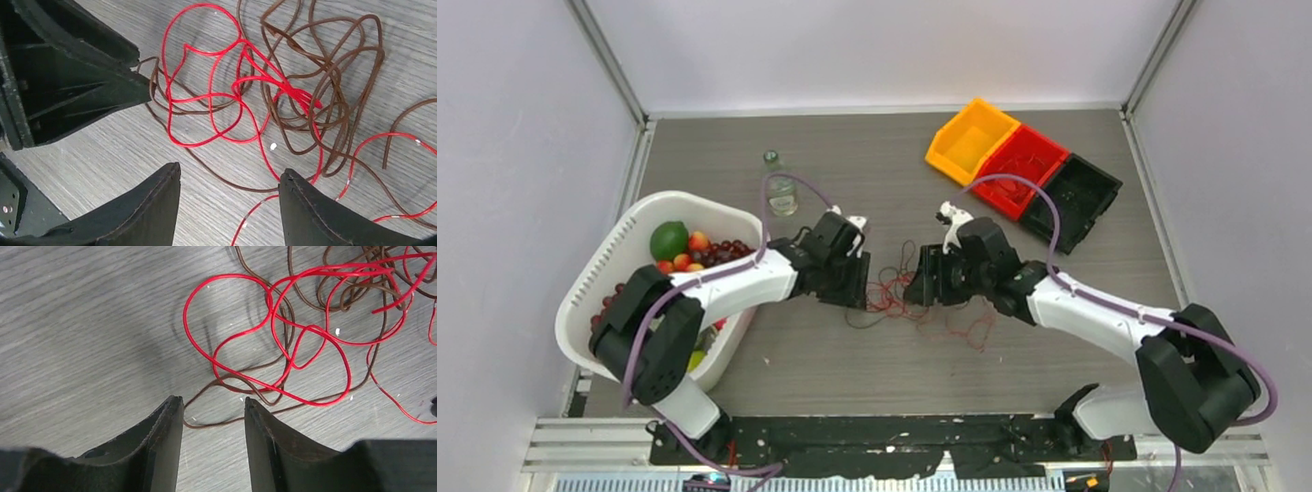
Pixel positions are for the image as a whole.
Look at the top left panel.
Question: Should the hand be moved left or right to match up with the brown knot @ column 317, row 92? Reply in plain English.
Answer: With the gripper as reference, the brown knot @ column 317, row 92 sits to the right.

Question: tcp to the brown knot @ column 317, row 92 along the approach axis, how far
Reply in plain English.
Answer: To be level with the brown knot @ column 317, row 92, the gripper must still advance 1.8 in.

